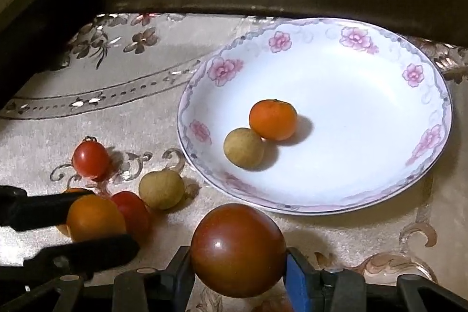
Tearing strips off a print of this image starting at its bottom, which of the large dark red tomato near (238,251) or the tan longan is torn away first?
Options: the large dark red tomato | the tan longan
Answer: the large dark red tomato
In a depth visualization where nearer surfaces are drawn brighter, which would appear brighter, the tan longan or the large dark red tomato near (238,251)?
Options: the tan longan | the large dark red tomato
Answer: the large dark red tomato
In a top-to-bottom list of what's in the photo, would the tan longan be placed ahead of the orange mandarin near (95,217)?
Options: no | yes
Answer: yes
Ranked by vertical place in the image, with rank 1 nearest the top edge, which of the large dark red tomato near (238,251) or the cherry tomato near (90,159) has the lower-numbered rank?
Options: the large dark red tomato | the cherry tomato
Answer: the cherry tomato
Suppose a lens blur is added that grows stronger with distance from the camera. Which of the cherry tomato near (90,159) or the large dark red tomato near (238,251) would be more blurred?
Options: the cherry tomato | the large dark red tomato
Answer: the cherry tomato
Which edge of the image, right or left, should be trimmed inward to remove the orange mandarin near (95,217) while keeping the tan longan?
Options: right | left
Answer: left
